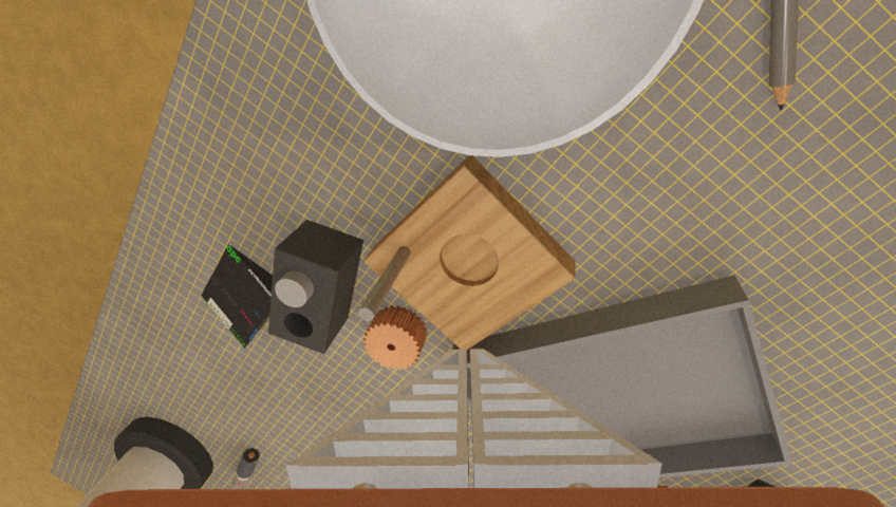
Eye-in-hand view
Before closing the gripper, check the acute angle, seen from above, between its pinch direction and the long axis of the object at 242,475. around 62°
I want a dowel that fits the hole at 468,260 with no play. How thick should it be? around 3 centimetres
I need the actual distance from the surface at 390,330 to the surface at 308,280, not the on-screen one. around 6 centimetres
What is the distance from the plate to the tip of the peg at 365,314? around 6 centimetres
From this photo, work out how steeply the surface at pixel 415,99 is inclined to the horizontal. around 58°
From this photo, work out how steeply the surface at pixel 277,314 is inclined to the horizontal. around 0°
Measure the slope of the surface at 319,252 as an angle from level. around 90°
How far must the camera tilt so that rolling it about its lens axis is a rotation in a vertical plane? around 58°
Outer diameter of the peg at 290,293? around 2 centimetres
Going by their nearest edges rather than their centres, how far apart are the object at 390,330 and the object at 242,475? around 20 centimetres
